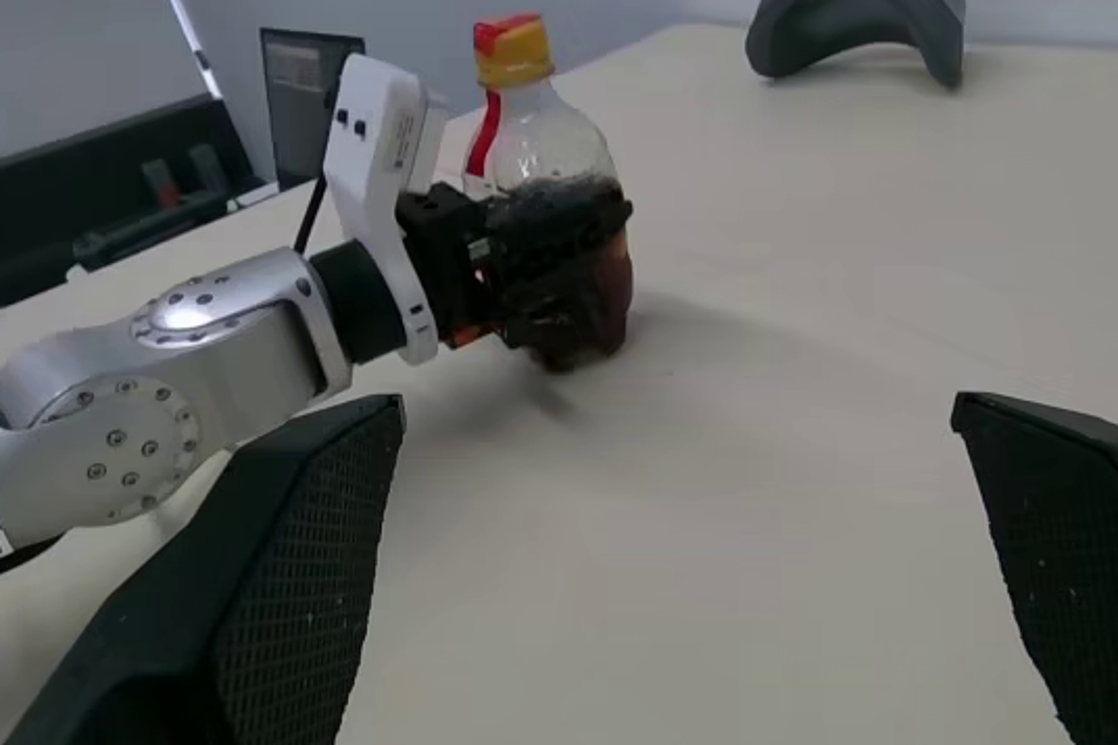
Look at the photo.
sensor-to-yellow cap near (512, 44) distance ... 32 centimeters
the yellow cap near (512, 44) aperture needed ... 3 centimeters
